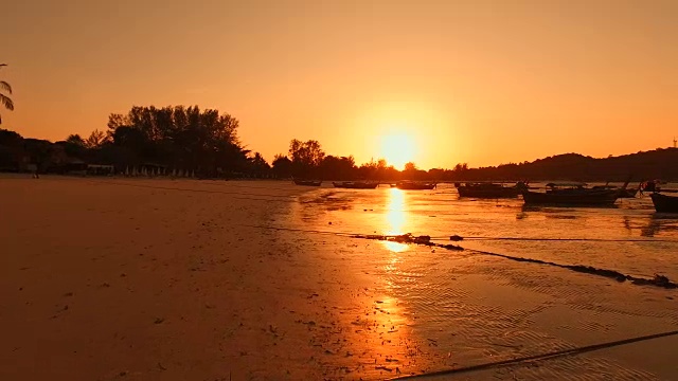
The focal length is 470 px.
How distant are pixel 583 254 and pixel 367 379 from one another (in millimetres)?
12851

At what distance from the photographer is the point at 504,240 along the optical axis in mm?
18781

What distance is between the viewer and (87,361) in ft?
15.9

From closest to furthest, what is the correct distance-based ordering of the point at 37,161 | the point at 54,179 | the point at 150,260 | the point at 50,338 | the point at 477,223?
1. the point at 50,338
2. the point at 150,260
3. the point at 477,223
4. the point at 54,179
5. the point at 37,161

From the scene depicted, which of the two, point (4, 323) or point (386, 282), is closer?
point (4, 323)

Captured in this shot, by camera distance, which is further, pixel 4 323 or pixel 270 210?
pixel 270 210

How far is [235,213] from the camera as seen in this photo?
25.1 metres

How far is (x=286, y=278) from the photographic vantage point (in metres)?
9.44

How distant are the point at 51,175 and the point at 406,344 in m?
67.6

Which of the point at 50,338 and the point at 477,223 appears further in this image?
the point at 477,223

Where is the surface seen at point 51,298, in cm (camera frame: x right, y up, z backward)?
(-409, -154, -670)

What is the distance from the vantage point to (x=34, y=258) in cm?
895

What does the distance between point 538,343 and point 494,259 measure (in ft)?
25.3

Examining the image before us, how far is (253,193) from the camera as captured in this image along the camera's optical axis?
181 feet

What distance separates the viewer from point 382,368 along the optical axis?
201 inches

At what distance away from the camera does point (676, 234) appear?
22.4m

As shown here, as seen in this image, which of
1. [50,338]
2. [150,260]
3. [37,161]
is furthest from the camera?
[37,161]

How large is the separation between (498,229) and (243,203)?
18.4 metres

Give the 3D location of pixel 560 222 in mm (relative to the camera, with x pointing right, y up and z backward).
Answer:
(13272, -1932, -28141)

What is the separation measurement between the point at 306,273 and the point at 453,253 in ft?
20.1

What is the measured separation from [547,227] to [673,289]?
52.1ft

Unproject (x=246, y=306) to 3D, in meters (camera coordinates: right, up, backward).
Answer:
(-1.42, -1.78, -7.21)

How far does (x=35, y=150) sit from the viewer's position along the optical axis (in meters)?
69.3
